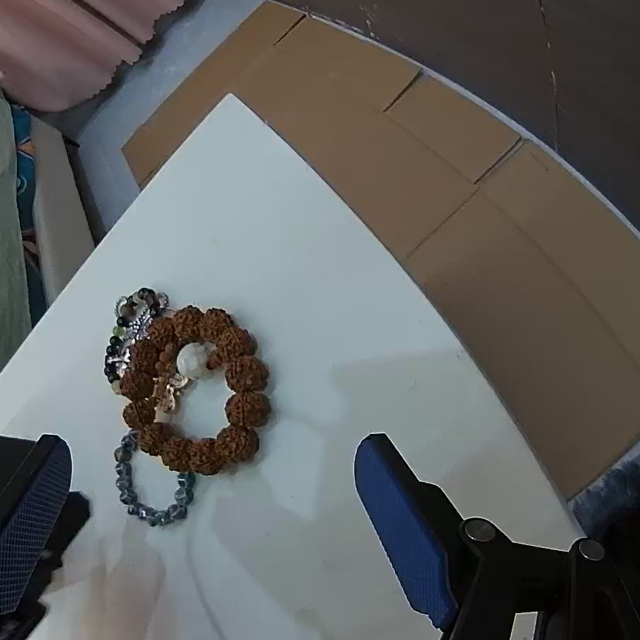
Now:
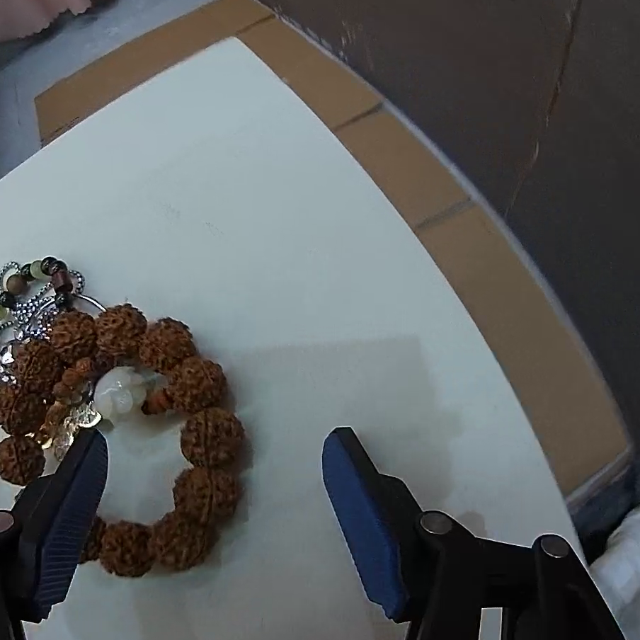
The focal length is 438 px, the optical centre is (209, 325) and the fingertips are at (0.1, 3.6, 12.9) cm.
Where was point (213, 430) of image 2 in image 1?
[240, 368]
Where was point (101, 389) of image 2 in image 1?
[179, 359]
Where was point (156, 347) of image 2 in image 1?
[206, 327]
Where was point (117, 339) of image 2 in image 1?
[185, 327]
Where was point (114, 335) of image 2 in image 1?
[182, 325]
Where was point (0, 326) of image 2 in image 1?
[121, 340]
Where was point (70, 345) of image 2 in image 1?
[159, 337]
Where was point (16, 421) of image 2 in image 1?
[134, 390]
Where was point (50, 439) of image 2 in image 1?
[159, 401]
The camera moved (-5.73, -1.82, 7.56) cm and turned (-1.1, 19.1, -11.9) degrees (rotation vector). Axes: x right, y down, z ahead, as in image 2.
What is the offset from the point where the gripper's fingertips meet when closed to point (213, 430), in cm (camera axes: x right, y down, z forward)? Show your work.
Same point in image 1: (240, 368)
Lens distortion: small
Corrected for the turn = (240, 368) rotated by (1.1, -19.1, 11.9) degrees = (83, 351)
Shift in x = 83 - 213 = -130 px
Pixels from centre = 83 - 209 = -126 px
Depth = (focal length * move right - pixels from centre * move ahead) / shift = (438 * (-5.73) - (-126) * 7.56) / (-130) = (-2509.74 - (-952.56)) / (-130) = -1557.18 / (-130) = 12.0 cm
Right of the camera = (x - centre x) * depth / focal length = (213 - 209) * 12.0 / 438 = 0.1 cm
Down from the camera = (y - centre y) * depth / focal length = (430 - 325) * 12.0 / 438 = 2.9 cm
From the fingertips = (right, down, depth) - fingertips = (0.1, 2.9, 12.0) - (0.1, 3.6, 12.9) = (0.0, -0.7, -0.9) cm
Is that point where the fingertips would close? yes
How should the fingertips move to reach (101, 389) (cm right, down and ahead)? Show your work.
Same point in image 1: (179, 359)
Lens distortion: small
Corrected for the turn = (179, 359) rotated by (1.1, -19.1, 11.9) degrees = (18, 329)
Shift in x = 18 - 101 = -83 px
Pixels from centre = 18 - 209 = -191 px
Depth = (focal length * move right - pixels from centre * move ahead) / shift = (438 * (-5.73) - (-191) * 7.56) / (-83) = (-2509.74 - (-1443.96)) / (-83) = -1065.78 / (-83) = 12.8 cm
Right of the camera = (x - centre x) * depth / focal length = (101 - 209) * 12.8 / 438 = -3.2 cm
Down from the camera = (y - centre y) * depth / focal length = (389 - 325) * 12.8 / 438 = 1.9 cm
From the fingertips = (right, down, depth) - fingertips = (-3.2, 1.9, 12.8) - (0.1, 3.6, 12.9) = (-3.3, -1.7, -0.1) cm
Is that point where the fingertips would close? maybe
